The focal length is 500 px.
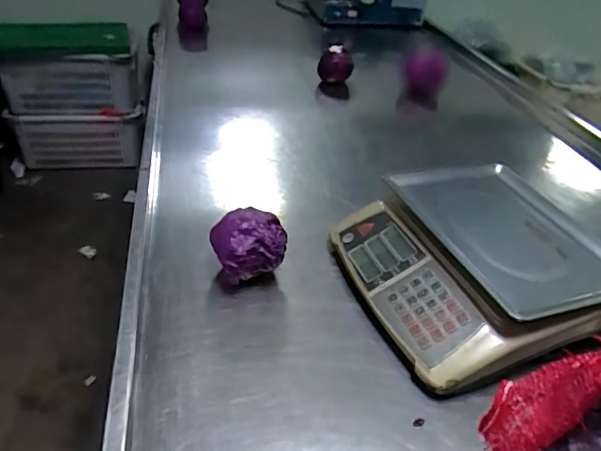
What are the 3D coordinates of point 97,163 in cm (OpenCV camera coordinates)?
(-84.1, -25.8, 212.0)

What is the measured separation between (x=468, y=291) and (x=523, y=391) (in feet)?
0.89

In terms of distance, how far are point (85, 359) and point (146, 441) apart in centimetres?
105.8

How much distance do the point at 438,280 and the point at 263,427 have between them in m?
0.31

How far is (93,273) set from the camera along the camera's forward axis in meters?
1.71

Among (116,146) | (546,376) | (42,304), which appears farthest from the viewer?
(116,146)

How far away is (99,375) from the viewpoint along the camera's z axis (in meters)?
1.45

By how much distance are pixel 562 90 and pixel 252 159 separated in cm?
185.9

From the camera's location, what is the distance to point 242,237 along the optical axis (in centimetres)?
70.5

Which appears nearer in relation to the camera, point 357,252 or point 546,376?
point 546,376

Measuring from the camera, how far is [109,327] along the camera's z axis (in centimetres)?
157.8

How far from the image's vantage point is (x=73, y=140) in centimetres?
201.7

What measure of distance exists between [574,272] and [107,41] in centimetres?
163.9

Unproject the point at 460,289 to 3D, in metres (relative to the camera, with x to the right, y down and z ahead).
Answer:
(0.222, 0.089, 0.691)

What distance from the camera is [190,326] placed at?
0.67 meters

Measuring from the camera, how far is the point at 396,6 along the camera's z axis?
6.750ft

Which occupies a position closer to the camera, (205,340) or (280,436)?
(280,436)

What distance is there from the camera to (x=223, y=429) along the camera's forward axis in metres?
0.56

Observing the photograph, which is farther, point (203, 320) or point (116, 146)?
point (116, 146)

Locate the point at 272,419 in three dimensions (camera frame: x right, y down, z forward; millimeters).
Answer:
(-32, 220, 566)

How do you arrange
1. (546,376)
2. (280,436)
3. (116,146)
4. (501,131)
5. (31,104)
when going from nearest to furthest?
(546,376) < (280,436) < (501,131) < (31,104) < (116,146)

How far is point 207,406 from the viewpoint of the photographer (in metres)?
0.58

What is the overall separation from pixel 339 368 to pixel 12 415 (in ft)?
3.55
